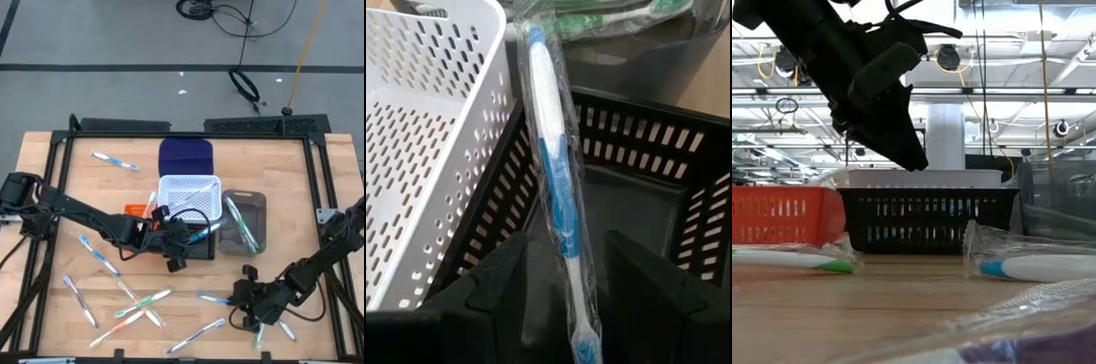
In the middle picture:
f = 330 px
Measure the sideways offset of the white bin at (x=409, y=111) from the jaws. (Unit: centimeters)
Left: 10.1 centimeters.
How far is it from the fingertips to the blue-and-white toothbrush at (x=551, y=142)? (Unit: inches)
2.5 inches.
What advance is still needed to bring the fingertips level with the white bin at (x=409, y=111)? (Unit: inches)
5.7 inches.
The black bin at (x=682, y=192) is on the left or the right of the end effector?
Right.
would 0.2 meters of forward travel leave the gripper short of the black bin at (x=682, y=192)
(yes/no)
No.
